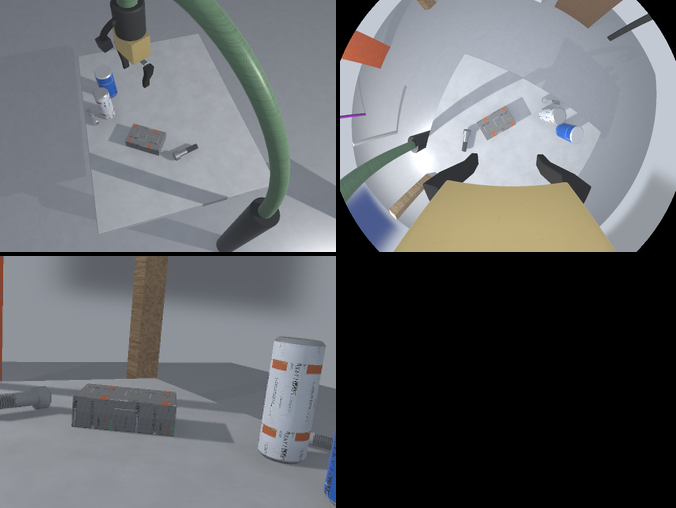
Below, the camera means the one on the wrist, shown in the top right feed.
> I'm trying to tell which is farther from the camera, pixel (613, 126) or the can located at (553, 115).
I think pixel (613, 126).
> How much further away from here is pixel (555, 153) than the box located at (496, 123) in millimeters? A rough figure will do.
Around 69mm deeper.
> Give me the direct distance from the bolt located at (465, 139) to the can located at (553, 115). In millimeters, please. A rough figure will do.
They're about 330mm apart.
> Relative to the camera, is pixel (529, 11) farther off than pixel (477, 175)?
yes
